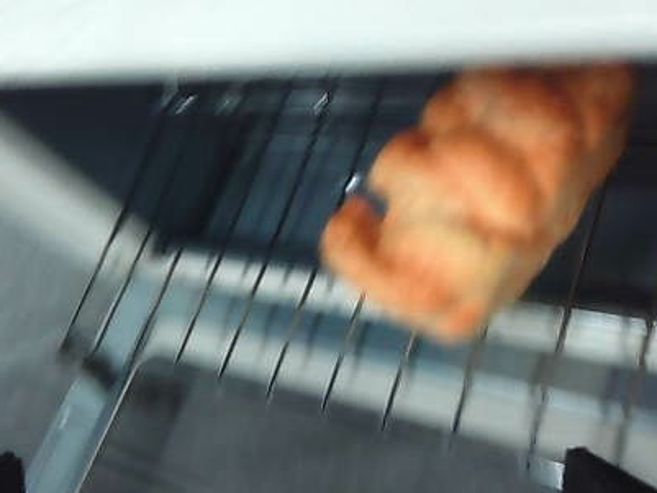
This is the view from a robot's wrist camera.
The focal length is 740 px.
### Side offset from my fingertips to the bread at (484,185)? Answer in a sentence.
Relative to the jaws, the side-to-side position of the bread at (484,185) is 5.1 cm to the right.

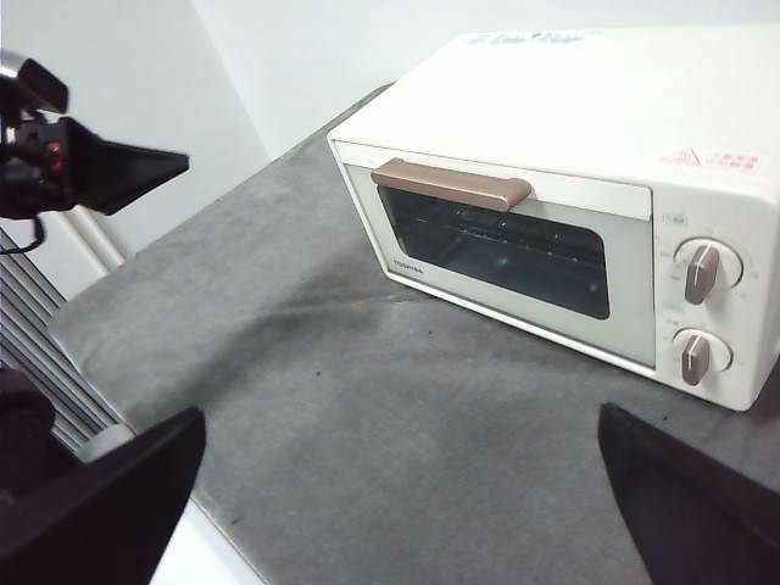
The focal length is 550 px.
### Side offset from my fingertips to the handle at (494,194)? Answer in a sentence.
Relative to the jaws, the side-to-side position of the handle at (494,194) is 6.4 cm to the right.

